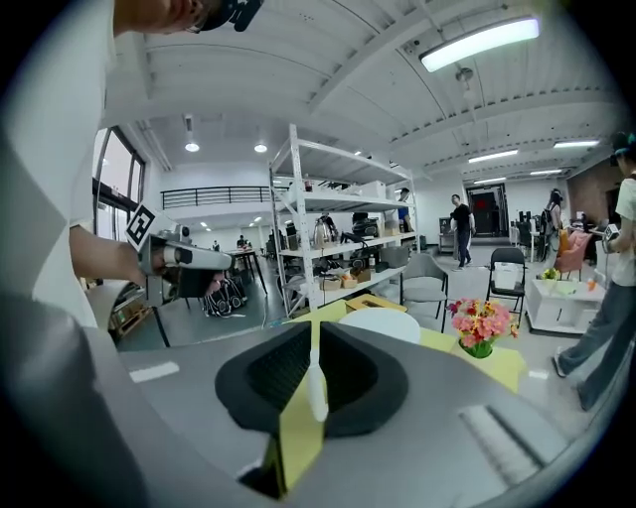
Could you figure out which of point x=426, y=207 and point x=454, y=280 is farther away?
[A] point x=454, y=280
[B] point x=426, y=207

[B]

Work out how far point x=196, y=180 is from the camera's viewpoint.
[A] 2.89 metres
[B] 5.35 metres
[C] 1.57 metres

[B]

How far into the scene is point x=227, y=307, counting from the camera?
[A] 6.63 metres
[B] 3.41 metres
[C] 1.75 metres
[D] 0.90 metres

[C]

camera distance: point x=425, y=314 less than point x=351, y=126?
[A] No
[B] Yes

[B]

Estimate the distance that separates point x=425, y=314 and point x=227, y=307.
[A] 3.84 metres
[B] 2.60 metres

[B]

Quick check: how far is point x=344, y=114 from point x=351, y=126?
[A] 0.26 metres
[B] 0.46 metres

[A]

